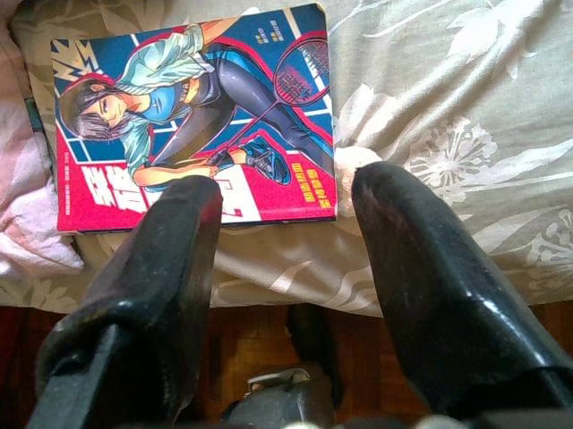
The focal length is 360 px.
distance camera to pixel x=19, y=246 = 28 cm
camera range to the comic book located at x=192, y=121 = 27 cm
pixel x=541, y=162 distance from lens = 25 cm
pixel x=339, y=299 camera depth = 27 cm
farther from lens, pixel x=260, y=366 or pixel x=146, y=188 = pixel x=260, y=366
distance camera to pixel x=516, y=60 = 25 cm
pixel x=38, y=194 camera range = 29 cm
